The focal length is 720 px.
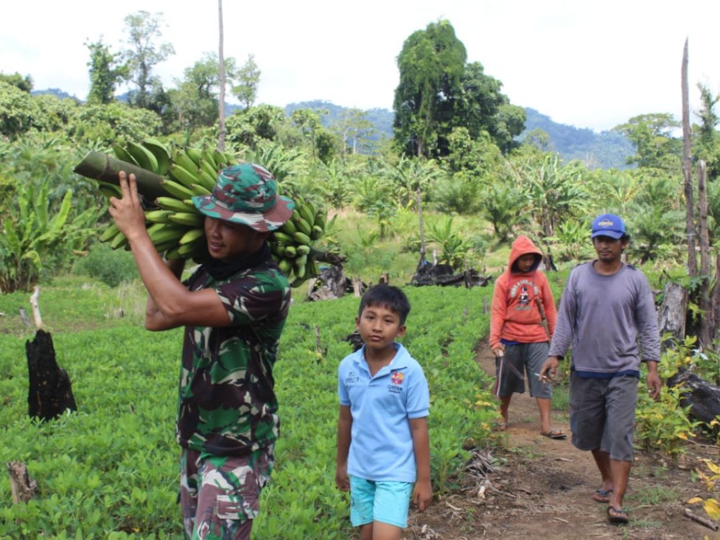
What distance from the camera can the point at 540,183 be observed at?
3183cm

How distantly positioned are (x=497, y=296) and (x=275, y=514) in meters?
3.39

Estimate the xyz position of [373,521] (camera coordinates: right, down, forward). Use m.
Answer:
(0.06, 1.16, 3.31)

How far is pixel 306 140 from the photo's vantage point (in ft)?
154

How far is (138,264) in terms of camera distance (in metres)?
2.54

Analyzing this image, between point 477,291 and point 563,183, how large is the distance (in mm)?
15084

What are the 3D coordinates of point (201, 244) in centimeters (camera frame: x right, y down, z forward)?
(-64, -10, 289)

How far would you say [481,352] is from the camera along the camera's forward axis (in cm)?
1173

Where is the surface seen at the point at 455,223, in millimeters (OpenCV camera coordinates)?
(4527, -2200, 34152)

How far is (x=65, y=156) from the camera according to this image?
99.3 ft

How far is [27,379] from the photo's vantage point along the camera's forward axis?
8626 millimetres

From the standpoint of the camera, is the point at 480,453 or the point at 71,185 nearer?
the point at 480,453

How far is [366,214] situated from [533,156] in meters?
17.1

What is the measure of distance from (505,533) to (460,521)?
1.04ft

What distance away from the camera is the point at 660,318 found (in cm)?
888

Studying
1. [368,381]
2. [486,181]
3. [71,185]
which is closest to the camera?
[368,381]

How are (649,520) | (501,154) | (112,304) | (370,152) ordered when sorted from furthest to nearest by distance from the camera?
(370,152) > (501,154) > (112,304) > (649,520)

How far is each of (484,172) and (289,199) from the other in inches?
1659

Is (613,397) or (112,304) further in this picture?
(112,304)

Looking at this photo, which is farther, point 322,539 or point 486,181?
point 486,181

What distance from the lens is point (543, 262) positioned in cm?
2420

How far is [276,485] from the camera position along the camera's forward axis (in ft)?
15.5

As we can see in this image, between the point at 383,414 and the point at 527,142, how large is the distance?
75235 millimetres
